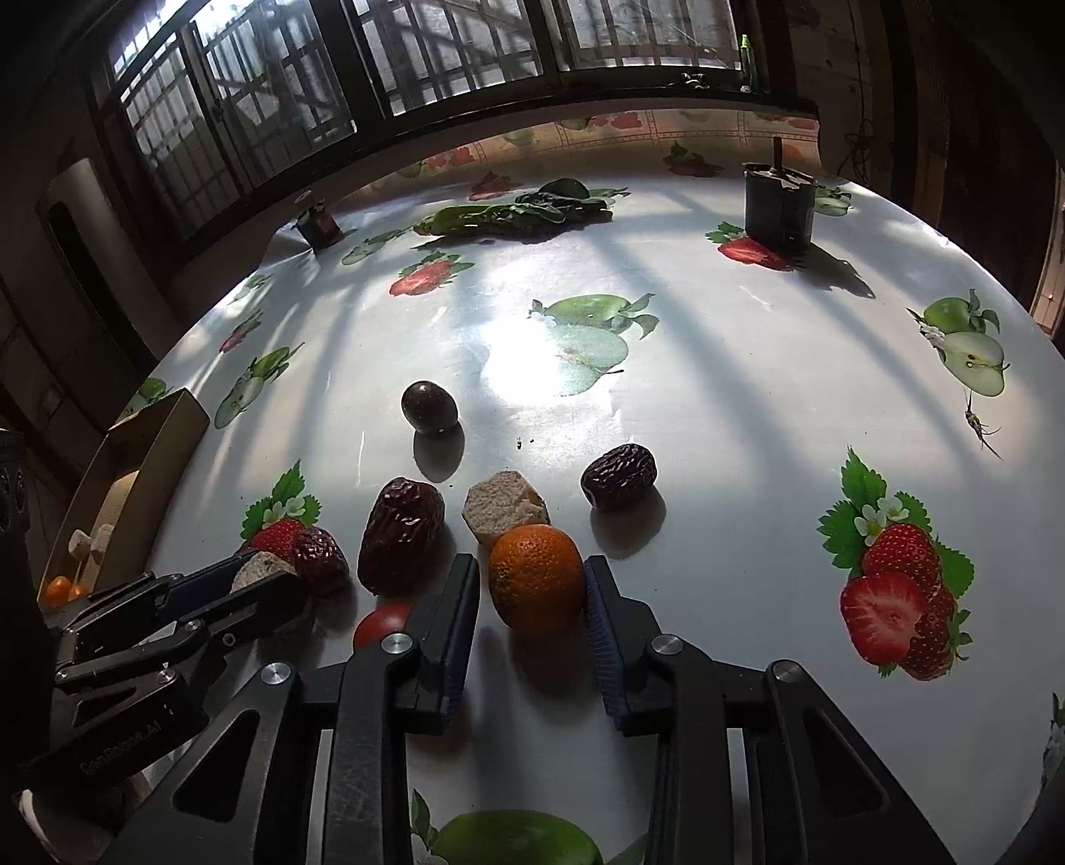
Ignore everything else; how wide is the orange at (534, 565) (metres)? Digits only. 0.03
Can you tell how far the cherry tomato at (386, 620) is from the camera (metres)? Digits only. 0.11
